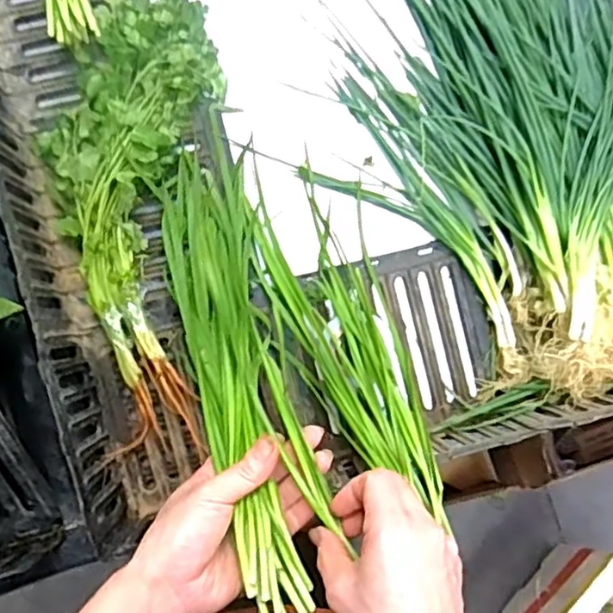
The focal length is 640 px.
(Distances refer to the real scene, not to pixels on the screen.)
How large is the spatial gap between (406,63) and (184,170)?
0.230 m

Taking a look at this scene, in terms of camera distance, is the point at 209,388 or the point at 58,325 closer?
the point at 209,388

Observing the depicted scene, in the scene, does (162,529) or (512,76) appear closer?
(162,529)

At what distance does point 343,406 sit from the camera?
52.6 cm

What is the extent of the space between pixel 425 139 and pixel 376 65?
8.3 cm

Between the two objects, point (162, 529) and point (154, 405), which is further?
point (154, 405)

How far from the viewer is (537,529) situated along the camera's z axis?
1.271m

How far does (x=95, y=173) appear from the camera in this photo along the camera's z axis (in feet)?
1.858

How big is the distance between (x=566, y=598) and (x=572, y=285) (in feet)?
2.312

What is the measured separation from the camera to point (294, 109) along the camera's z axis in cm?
61.8

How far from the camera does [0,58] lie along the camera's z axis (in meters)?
0.595

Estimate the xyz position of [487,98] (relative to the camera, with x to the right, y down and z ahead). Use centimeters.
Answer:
(16.4, -18.7, 58.5)

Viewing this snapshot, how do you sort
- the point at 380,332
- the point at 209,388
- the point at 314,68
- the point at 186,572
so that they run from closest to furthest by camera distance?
the point at 186,572
the point at 209,388
the point at 380,332
the point at 314,68

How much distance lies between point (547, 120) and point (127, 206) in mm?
376

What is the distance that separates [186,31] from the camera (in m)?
0.598

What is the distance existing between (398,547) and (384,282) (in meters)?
0.298

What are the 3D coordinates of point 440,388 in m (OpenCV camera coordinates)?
(0.128, 0.079, 0.605)

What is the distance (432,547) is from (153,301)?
34.6 centimetres

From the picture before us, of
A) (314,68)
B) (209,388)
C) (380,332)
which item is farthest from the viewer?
(314,68)

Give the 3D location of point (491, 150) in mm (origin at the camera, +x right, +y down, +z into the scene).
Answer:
(171, -144, 596)

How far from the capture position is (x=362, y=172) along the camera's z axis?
61.0 cm

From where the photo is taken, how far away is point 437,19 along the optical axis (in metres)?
0.605

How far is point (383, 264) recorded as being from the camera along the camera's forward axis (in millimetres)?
610
